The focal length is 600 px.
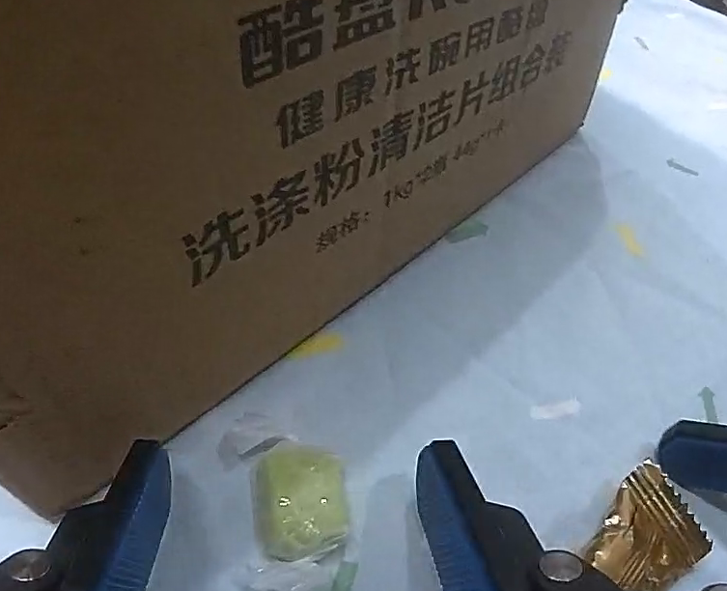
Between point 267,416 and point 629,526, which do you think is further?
point 267,416

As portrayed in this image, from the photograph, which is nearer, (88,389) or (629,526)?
(88,389)

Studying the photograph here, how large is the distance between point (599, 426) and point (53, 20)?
147 millimetres

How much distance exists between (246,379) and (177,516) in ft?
0.124

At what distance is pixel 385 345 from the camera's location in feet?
0.519

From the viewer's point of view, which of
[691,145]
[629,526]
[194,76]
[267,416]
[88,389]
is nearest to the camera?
[194,76]

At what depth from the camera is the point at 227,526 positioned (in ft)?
0.408

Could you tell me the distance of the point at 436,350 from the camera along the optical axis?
0.519 ft

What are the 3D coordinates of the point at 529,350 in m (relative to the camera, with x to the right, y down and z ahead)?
(0.046, 0.015, 0.160)

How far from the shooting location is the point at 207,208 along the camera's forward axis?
0.096 m

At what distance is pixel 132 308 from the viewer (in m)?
0.096

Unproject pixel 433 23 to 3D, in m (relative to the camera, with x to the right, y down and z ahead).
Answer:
(0.015, -0.054, 0.110)

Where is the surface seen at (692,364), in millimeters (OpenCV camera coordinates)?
(100, 20, 159)

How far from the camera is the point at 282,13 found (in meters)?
0.081

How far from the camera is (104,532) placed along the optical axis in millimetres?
84

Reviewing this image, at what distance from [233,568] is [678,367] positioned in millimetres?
134

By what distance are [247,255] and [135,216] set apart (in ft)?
0.099

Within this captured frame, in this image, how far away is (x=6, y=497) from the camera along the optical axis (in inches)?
4.77

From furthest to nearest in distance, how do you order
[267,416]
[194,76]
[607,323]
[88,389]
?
[607,323], [267,416], [88,389], [194,76]

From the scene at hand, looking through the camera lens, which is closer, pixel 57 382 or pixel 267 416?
pixel 57 382

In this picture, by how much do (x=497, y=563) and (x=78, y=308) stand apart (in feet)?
0.249

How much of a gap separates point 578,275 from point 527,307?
0.024 meters

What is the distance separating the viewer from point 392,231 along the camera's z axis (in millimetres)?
152
